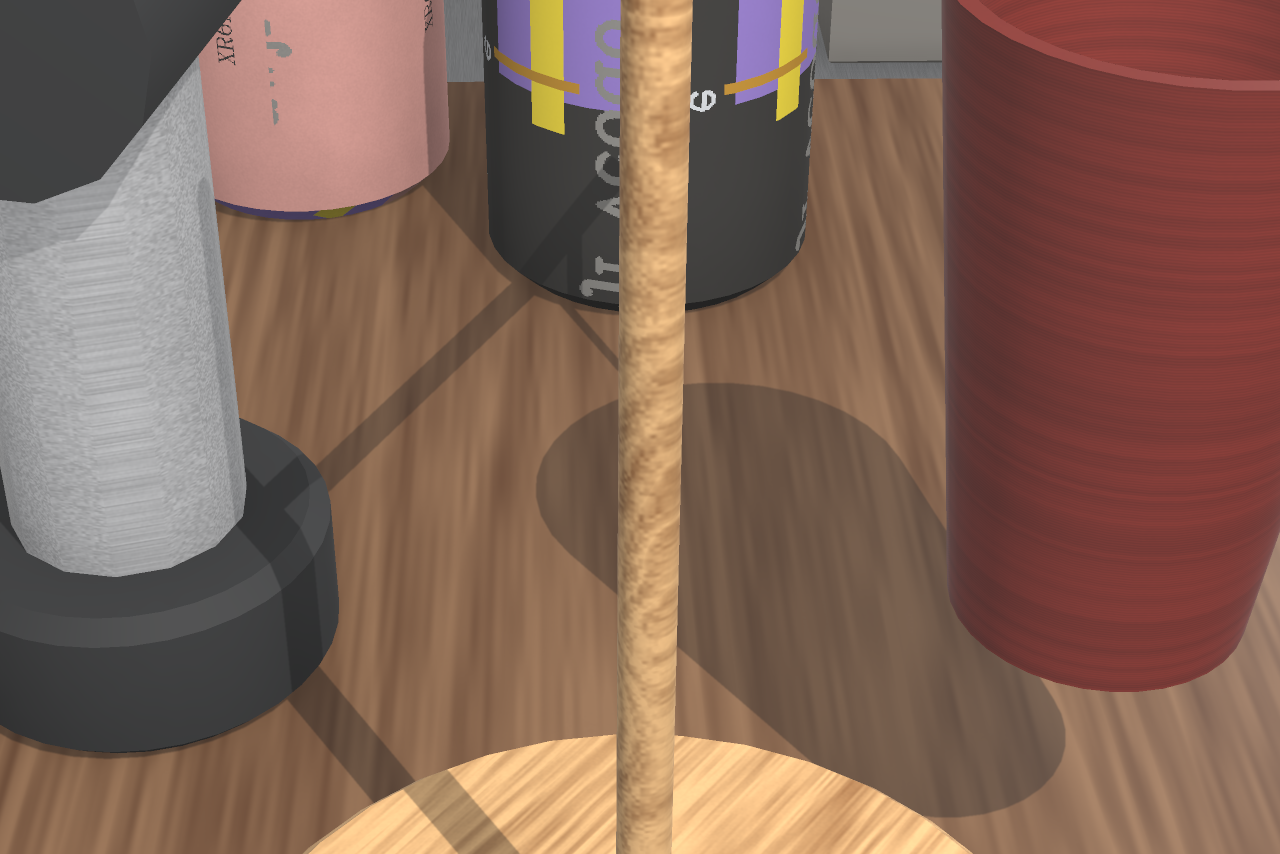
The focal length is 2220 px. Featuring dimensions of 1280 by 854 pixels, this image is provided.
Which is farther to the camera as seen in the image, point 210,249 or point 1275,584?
point 1275,584

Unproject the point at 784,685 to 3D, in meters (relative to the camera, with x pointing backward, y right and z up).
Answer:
(-0.466, 0.030, -0.054)

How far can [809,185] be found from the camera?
25.49 inches

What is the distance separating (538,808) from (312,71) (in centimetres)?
25.6

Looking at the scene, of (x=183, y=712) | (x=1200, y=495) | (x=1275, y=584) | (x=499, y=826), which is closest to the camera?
(x=1200, y=495)

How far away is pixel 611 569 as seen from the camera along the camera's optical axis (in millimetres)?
497

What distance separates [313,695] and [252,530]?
3.8cm

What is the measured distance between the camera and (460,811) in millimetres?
414

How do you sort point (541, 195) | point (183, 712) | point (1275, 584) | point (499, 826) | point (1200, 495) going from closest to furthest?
1. point (1200, 495)
2. point (499, 826)
3. point (183, 712)
4. point (1275, 584)
5. point (541, 195)

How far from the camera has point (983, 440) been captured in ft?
1.149

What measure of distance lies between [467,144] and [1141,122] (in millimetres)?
390

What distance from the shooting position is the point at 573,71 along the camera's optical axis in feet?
1.793

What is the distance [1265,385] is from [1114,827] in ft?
0.441

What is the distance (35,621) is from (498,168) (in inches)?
8.08

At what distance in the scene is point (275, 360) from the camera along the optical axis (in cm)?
56.7

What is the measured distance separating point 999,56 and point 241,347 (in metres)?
0.307

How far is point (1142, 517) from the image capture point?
0.341 metres

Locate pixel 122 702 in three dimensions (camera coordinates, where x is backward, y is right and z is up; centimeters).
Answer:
(-43.4, -10.1, -5.4)

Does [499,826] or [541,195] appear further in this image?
[541,195]

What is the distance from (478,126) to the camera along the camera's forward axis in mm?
677

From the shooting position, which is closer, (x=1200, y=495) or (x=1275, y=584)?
(x=1200, y=495)

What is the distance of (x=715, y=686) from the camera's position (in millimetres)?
465

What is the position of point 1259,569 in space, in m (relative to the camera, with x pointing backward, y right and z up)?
(-0.362, 0.101, -0.023)
